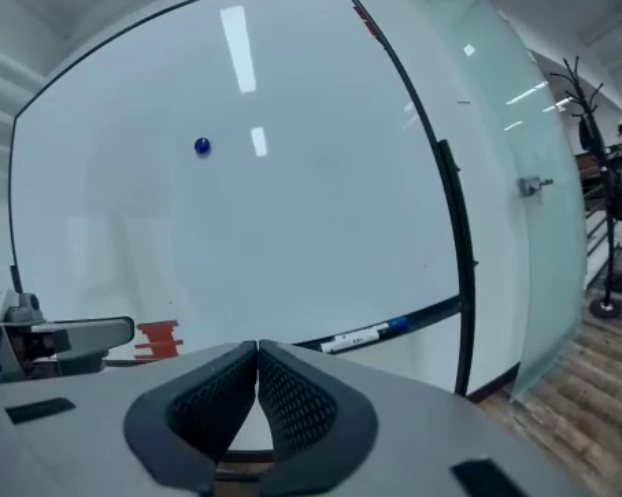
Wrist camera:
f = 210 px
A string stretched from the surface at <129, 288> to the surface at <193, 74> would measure 19 inches.
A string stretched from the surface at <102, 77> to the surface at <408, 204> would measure 31 inches.
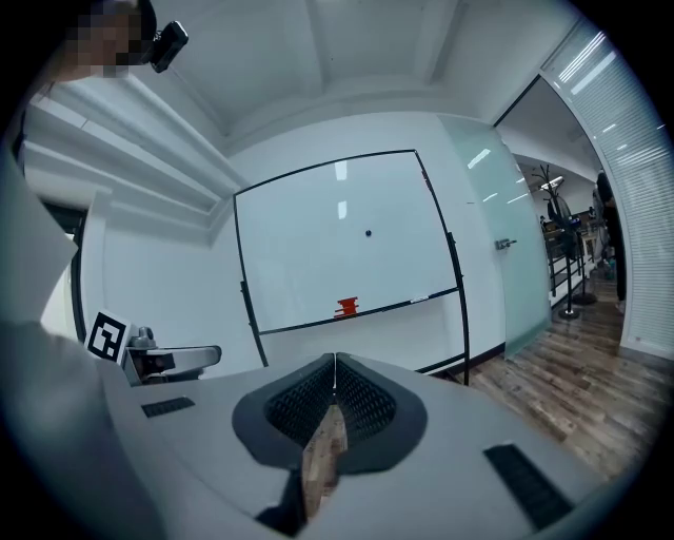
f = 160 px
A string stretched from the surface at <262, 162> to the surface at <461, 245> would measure 73 inches.
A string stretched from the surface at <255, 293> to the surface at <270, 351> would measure 24 inches.
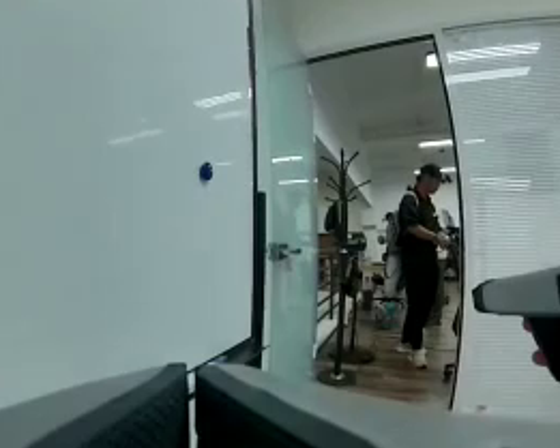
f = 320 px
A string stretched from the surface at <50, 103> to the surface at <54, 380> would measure 11 inches.
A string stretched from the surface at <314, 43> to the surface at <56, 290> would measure 97 inches.
